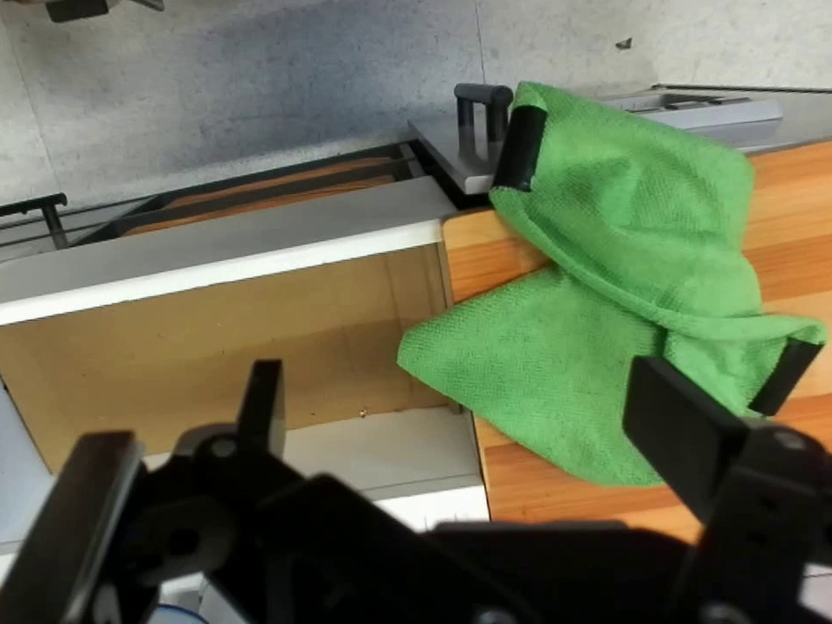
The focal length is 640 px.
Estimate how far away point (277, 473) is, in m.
0.107
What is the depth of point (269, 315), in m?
0.454
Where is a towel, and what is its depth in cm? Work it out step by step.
Position in the image: (627, 261)
Endpoints: (556, 465), (706, 139)
Size in pixels = √((706 - 556)² + (465 - 139)²) = 359 px
Actual size ≈ 19.2 cm
Depth = focal length · actual size / size in pixels = 640 · 19.2 / 359 = 34.2 cm
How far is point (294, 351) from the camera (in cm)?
46.6
